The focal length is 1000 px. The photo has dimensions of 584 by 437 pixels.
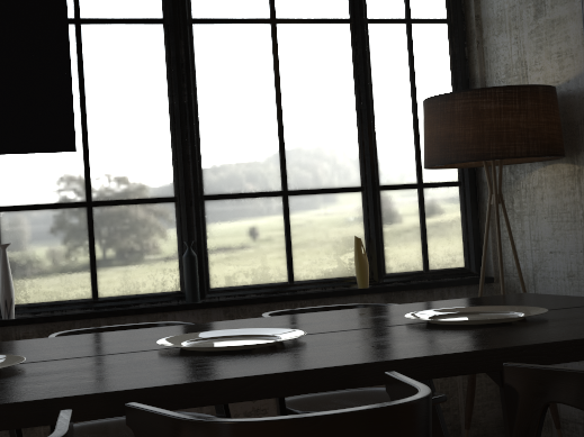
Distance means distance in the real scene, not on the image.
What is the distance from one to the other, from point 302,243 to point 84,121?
1.49m

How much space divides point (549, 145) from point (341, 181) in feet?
4.21

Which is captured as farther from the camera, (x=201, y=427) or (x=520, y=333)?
(x=520, y=333)

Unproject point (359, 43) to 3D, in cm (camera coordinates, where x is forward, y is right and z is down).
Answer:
(618, 41, -108)

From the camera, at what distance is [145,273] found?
5.63 m

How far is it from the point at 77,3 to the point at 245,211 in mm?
1541

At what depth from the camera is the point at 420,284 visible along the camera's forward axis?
20.1ft

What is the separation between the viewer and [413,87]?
6333mm

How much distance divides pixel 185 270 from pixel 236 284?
380mm

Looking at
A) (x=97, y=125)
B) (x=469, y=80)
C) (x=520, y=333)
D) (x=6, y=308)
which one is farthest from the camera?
(x=469, y=80)

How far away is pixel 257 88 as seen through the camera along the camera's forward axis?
19.5ft

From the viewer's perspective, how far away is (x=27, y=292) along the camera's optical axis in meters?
5.36

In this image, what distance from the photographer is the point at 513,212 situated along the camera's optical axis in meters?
6.24

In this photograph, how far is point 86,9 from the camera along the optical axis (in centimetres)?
554

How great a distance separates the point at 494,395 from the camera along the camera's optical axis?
6.38m

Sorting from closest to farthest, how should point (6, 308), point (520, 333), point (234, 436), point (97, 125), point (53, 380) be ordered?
point (234, 436)
point (53, 380)
point (520, 333)
point (6, 308)
point (97, 125)

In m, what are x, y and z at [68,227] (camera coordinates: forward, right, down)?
(5.46, -1.24, 0.05)

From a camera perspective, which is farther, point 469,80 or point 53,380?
point 469,80

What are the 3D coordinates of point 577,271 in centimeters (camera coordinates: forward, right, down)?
(573, 157, 29)

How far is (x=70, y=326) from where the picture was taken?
535 centimetres

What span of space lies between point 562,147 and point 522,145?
30cm

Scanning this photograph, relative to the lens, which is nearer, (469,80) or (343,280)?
(343,280)

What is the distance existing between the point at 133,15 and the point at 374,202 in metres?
1.84
